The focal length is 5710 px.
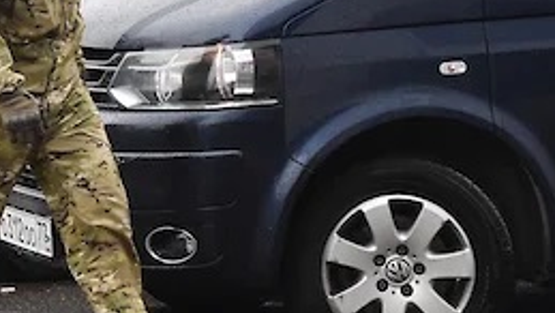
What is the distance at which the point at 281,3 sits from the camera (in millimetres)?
15365

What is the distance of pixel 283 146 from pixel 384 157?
1.43ft

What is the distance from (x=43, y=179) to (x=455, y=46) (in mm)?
1280

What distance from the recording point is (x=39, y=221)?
16.1 metres

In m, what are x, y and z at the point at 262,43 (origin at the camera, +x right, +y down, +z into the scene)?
(-0.04, -0.30, 15.27)

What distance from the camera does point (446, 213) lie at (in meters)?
15.5

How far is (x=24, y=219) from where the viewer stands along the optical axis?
16.3m

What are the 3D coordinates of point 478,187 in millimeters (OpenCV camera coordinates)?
(554, 85, 15726)

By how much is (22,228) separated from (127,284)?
5.18 feet

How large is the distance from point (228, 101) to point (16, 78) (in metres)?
1.14

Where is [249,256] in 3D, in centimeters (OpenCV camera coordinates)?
(-7, 27, 1532)

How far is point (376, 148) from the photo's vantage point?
51.2 ft

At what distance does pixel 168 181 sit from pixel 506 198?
1088 millimetres

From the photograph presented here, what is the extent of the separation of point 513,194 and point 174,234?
3.44ft

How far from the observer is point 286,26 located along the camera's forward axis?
1530 centimetres

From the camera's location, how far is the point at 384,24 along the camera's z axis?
15.4 metres

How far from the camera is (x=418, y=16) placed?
15.5 meters

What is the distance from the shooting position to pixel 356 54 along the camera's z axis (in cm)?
1535
